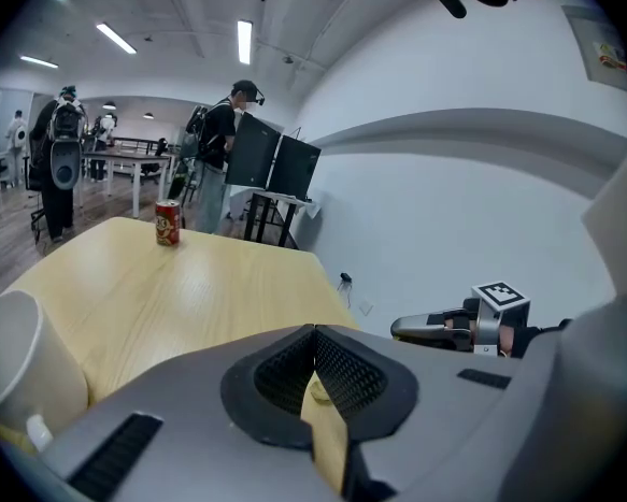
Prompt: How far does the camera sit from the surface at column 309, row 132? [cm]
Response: 215.0 cm

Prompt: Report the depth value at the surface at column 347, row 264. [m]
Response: 1.203 m

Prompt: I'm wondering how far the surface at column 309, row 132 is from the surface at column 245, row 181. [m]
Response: 1.785 m

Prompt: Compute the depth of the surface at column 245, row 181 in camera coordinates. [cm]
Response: 103.2 cm

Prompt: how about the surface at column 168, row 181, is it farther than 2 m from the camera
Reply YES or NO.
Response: YES

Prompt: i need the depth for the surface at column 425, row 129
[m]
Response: 0.683 m

